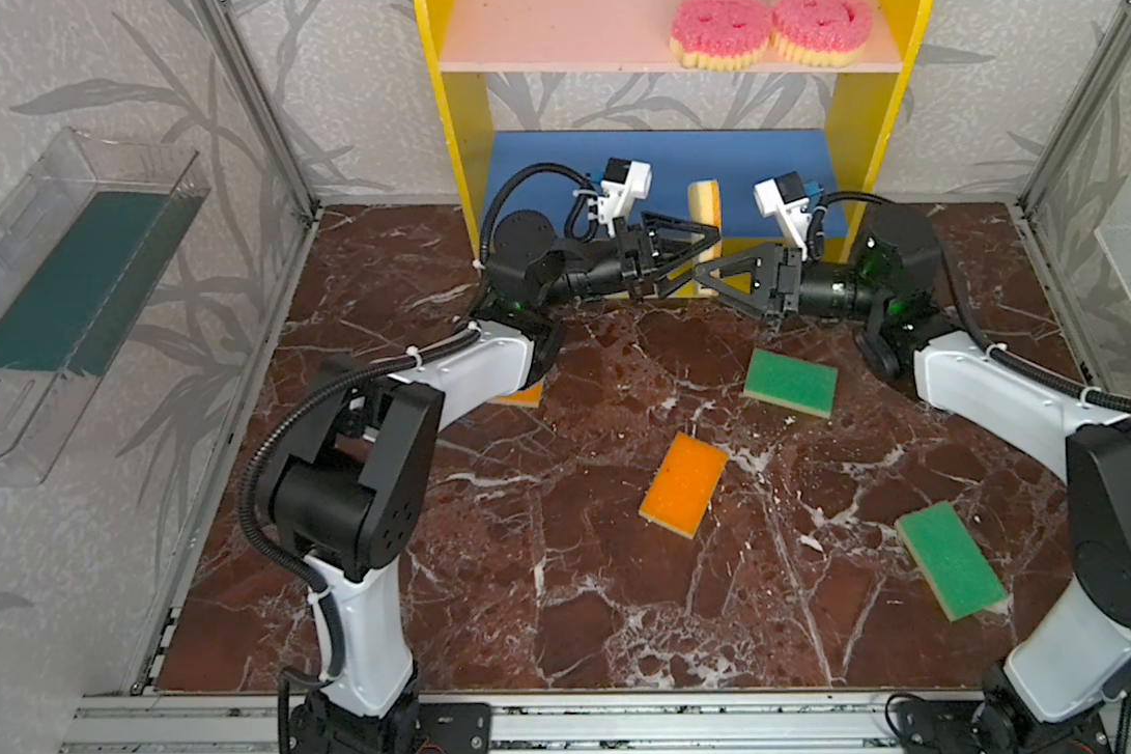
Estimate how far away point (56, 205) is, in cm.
75.0
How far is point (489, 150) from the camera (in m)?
1.115
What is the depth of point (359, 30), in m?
1.040
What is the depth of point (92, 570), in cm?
80.1
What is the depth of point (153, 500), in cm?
90.1
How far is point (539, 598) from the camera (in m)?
0.848
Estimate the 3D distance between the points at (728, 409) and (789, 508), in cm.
14.9
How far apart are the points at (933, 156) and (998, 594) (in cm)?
67.1
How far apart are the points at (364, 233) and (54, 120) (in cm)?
48.4
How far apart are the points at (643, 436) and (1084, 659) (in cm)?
52.4
